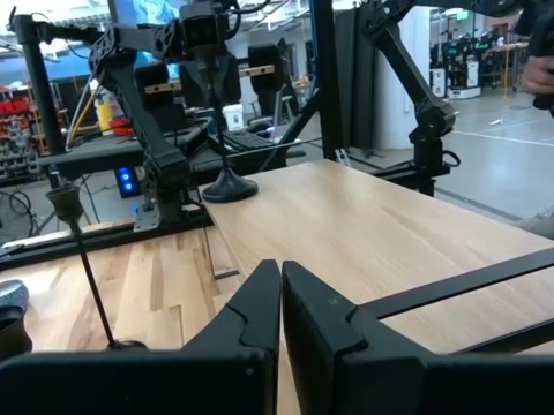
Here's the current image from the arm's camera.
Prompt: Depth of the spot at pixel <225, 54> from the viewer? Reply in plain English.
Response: The range from the camera to the spot at pixel <225, 54> is 46 centimeters.

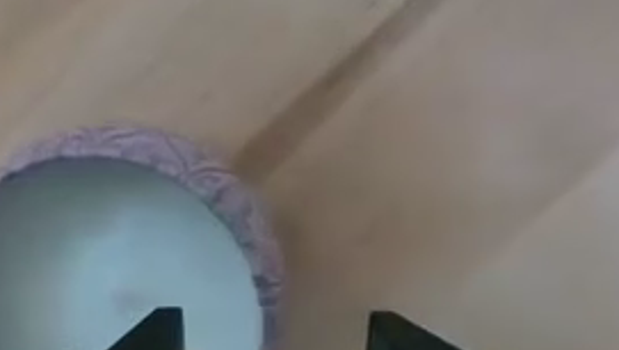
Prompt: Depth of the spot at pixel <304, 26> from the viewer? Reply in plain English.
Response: The range from the camera to the spot at pixel <304, 26> is 16 centimeters.

